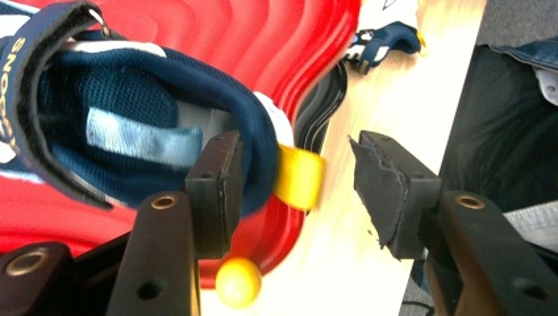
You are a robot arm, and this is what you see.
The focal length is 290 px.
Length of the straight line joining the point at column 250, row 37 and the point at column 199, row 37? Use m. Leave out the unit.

0.037

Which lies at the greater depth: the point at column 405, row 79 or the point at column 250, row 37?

point at column 405, row 79

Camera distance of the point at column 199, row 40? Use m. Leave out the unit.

0.201

